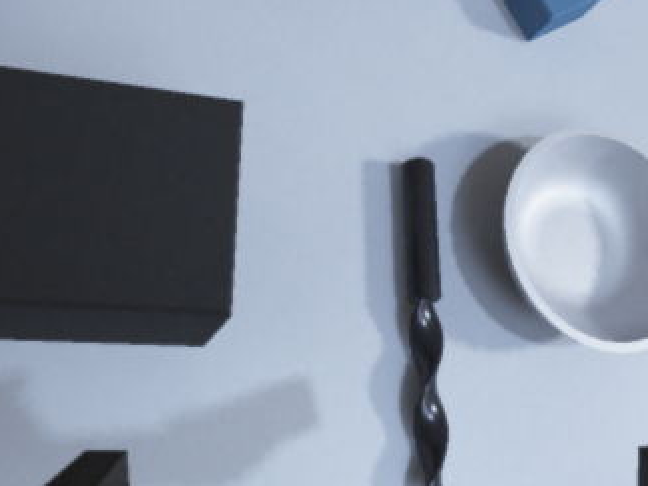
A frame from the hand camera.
depth of the bowl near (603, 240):
10.2 inches
pre-approach TCP alignment for the drill bit:
0.6 inches right, 0.2 inches up
the drill bit along-axis offset from fingertips:
3.9 inches
jaw tip to pixel (435, 142) distance:
5.9 inches
